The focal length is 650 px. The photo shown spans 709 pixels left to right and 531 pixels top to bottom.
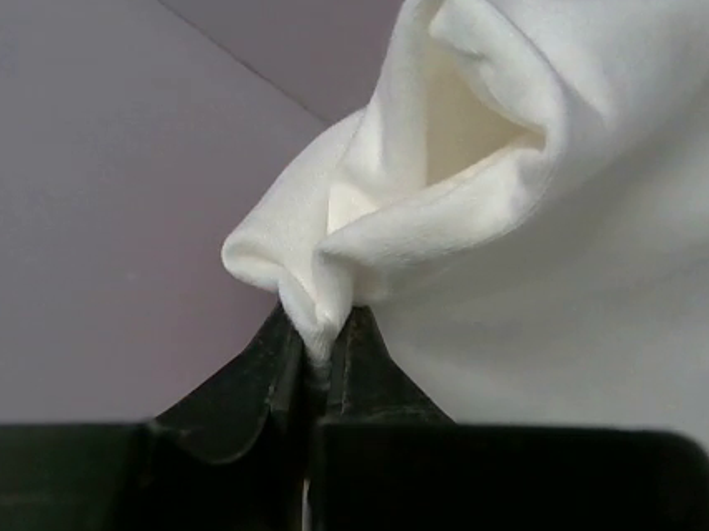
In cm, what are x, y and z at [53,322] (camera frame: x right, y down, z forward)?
(-16.6, 3.2, 36.0)

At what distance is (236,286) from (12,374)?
15.9 cm

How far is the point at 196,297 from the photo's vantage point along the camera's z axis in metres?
0.44

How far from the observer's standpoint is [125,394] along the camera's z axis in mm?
396

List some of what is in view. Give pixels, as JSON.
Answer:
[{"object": "white t-shirt", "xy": [630, 173]}]

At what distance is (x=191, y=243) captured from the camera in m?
0.43

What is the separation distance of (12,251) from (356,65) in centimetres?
23.7

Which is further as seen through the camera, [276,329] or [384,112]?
[384,112]

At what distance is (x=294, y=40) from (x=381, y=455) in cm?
41.2

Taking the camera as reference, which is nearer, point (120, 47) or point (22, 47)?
point (22, 47)

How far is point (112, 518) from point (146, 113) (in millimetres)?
397

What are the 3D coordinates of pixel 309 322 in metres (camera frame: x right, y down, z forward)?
(-0.009, 0.011, 0.130)

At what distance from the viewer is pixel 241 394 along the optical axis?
9.1 cm

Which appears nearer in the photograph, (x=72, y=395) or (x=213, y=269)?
(x=72, y=395)

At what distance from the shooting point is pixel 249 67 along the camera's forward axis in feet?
1.52

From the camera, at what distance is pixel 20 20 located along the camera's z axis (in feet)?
1.12

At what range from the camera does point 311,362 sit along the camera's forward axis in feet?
0.38

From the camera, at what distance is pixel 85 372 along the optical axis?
0.38 m
